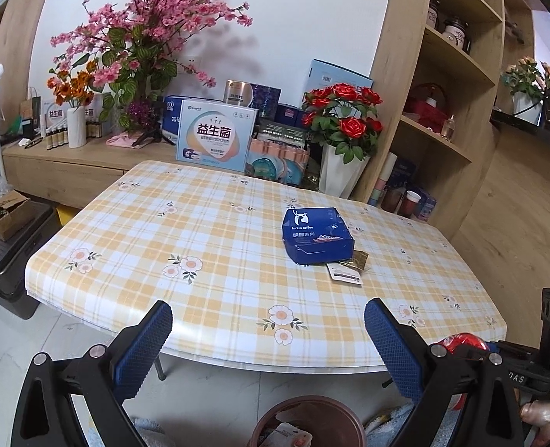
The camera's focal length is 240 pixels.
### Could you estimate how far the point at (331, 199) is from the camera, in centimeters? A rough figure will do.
That's 78 cm.

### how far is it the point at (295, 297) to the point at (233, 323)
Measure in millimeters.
Roughly 119 mm in a straight line.

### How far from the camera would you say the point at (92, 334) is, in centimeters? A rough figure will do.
About 59 cm from the camera.

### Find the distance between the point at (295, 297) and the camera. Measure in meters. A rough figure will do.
Around 0.38 m.

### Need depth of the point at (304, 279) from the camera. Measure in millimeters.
The point at (304, 279) sits about 425 mm away.

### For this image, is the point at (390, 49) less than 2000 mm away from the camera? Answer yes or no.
yes

